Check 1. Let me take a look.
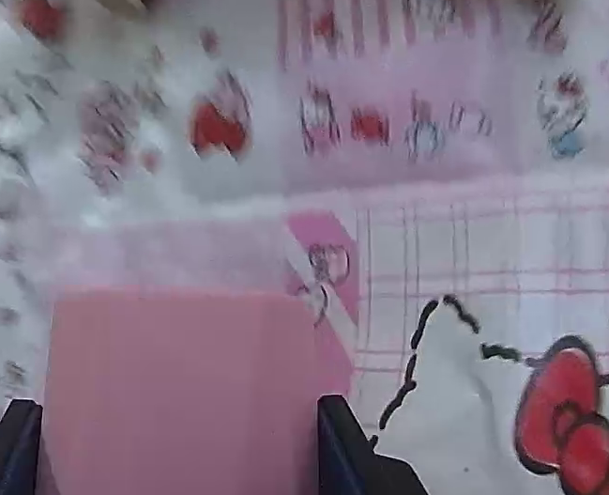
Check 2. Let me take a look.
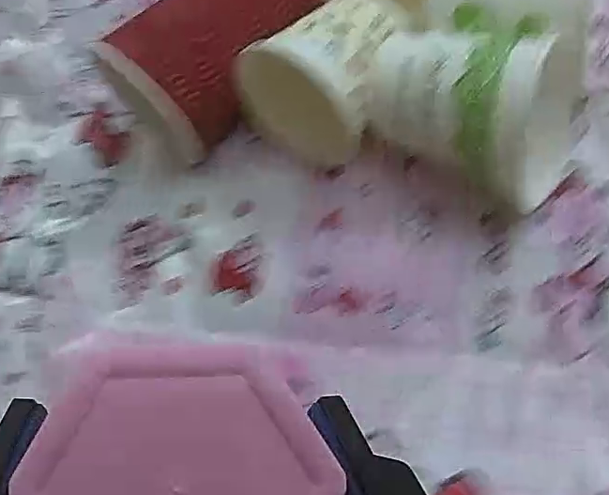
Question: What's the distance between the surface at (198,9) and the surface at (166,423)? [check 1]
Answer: 18.3cm

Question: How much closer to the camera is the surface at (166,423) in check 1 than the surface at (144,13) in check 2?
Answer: 18.4cm

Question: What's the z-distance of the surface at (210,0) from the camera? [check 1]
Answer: 22.2cm

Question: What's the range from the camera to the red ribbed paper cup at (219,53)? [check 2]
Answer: 27.7cm

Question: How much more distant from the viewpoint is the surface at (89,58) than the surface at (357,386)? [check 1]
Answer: 7.2cm

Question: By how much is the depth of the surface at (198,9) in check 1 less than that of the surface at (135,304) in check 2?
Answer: 6.9cm

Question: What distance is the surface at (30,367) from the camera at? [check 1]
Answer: 23.7cm

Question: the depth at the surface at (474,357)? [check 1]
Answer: 16.5cm

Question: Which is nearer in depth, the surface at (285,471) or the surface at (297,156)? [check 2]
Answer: the surface at (285,471)

